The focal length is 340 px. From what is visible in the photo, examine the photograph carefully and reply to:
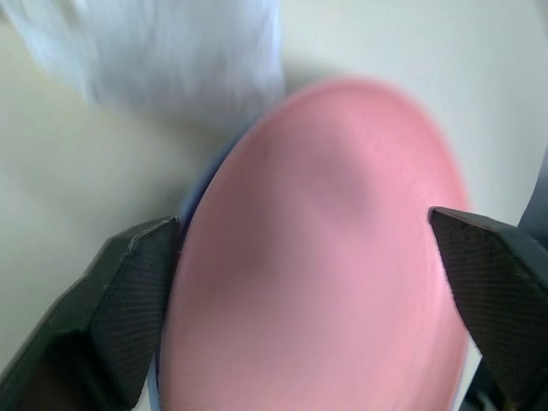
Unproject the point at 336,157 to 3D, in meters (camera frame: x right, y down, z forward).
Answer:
(0.029, -0.021, 0.149)

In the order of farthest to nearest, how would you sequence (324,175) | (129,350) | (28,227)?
(324,175) → (28,227) → (129,350)

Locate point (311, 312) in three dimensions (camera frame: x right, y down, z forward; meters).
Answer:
(0.017, 0.046, 0.143)

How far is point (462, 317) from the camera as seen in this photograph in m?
0.084

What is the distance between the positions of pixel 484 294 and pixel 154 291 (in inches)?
2.92

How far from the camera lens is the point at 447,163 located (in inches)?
7.81

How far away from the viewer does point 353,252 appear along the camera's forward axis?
159mm

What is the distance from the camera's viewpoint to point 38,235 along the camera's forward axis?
4.22 inches

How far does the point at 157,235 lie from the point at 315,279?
8.2 cm

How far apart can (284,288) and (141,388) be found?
6.3cm

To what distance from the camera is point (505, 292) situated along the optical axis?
67 millimetres

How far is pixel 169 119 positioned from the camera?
0.126 metres

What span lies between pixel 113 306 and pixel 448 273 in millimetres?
83

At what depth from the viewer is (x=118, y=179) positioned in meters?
0.121

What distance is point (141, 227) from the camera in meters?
0.081

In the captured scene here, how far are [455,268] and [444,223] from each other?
13mm

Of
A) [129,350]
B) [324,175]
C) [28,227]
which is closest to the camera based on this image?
[129,350]

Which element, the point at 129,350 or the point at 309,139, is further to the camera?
the point at 309,139

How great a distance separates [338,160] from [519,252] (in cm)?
9.2

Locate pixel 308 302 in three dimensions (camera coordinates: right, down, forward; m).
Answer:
(0.016, 0.041, 0.141)

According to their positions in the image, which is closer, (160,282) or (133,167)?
(160,282)

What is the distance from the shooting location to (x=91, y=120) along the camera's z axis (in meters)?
0.116

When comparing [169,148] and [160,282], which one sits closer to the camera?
[160,282]
